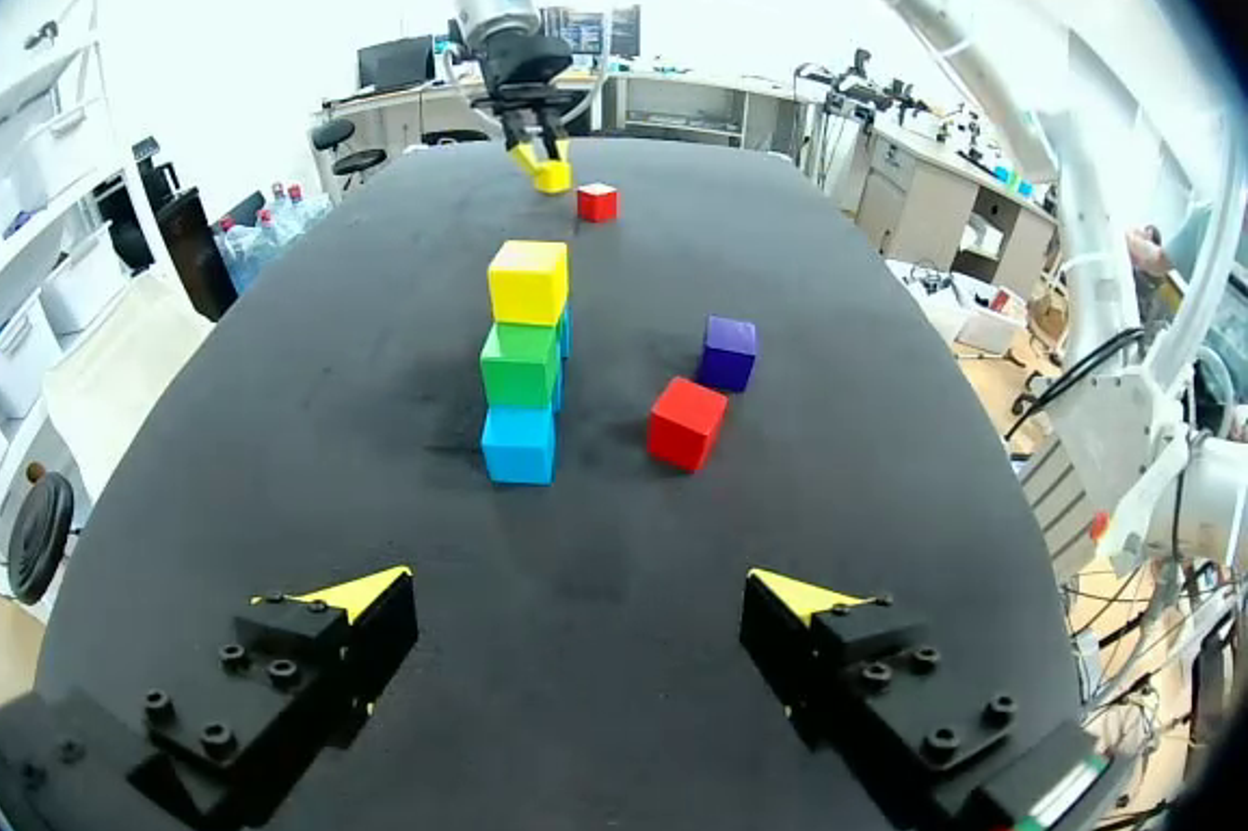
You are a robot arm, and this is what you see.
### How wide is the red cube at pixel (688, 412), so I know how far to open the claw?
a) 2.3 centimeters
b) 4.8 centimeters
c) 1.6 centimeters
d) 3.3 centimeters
d

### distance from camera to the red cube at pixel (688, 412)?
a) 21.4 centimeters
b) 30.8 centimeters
a

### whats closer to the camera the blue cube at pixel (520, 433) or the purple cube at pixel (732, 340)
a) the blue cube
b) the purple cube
a

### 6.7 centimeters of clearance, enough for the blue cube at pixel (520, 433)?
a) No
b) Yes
b

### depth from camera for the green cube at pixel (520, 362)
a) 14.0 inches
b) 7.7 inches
b

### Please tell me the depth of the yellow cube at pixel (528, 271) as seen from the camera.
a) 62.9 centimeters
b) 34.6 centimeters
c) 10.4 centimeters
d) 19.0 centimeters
d

